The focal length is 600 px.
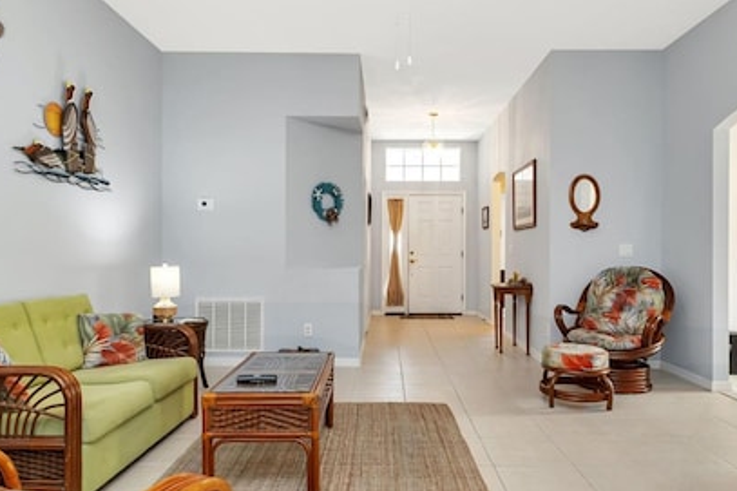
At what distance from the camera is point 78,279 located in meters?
4.18

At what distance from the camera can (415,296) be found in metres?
10.5

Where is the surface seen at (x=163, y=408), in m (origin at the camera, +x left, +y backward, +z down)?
(1.17, -3.41, 0.94)

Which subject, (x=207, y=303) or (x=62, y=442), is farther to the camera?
(x=207, y=303)

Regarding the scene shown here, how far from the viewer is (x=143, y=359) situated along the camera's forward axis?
12.3ft

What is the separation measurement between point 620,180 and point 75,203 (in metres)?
4.48

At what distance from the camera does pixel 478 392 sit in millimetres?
4622

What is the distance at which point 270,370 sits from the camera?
3160 millimetres

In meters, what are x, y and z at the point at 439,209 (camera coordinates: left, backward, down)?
(-1.23, -10.50, -0.60)

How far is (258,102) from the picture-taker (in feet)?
19.0

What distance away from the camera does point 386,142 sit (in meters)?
10.5

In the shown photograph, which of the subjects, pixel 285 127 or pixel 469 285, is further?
pixel 469 285

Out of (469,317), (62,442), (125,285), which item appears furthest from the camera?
(469,317)

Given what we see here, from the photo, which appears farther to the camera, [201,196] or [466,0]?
[201,196]

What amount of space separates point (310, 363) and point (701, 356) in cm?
334

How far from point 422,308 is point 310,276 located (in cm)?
505

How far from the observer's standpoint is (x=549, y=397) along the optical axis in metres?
4.17

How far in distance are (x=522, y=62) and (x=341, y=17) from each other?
2.04 metres

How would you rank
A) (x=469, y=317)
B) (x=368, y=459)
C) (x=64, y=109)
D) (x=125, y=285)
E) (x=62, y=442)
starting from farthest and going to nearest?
(x=469, y=317)
(x=125, y=285)
(x=64, y=109)
(x=368, y=459)
(x=62, y=442)

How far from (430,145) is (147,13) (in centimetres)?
441

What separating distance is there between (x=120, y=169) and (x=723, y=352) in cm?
497

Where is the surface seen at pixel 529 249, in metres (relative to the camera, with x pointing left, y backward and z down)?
(-1.73, -6.41, 0.05)

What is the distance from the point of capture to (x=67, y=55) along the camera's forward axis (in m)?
4.12
